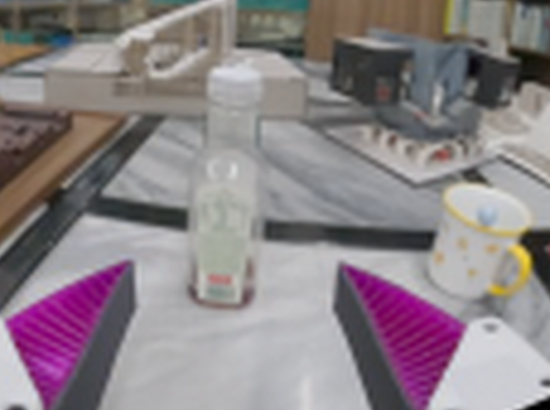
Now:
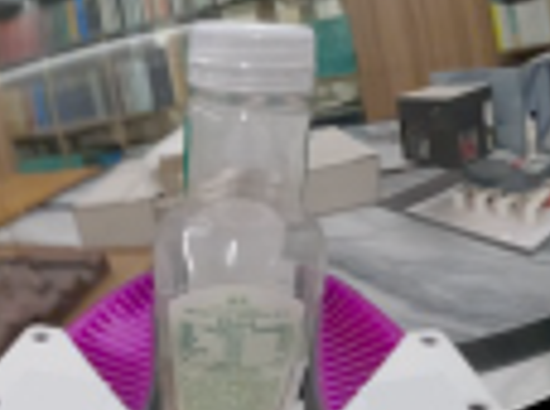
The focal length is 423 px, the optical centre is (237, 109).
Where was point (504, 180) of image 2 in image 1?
[407, 128]
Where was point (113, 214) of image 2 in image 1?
[79, 82]
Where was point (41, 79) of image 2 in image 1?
out of view
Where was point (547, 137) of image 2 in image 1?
[451, 105]
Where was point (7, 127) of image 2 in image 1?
out of view
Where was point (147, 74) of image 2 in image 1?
out of view
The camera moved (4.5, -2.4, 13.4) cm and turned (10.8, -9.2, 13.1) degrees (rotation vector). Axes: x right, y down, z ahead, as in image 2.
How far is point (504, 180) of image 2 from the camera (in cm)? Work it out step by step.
In image 1: (407, 128)
Lens distortion: too large to triangulate
Depth ≈ 50.9 cm
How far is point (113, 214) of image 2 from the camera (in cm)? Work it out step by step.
In image 1: (79, 82)
Lens distortion: too large to triangulate
Depth ≈ 70.0 cm
